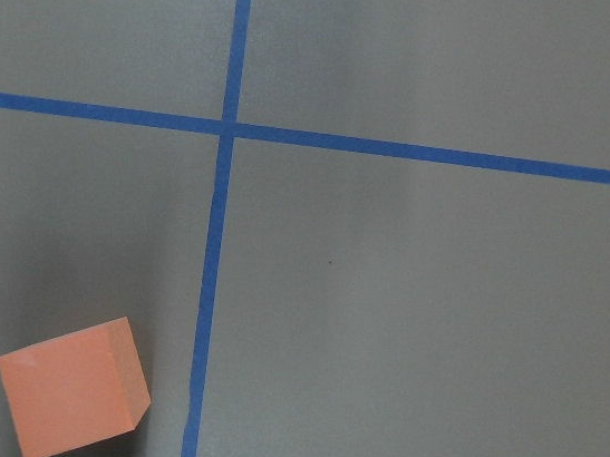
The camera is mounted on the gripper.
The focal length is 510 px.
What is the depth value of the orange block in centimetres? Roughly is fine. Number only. 28
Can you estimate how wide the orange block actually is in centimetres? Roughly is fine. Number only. 8
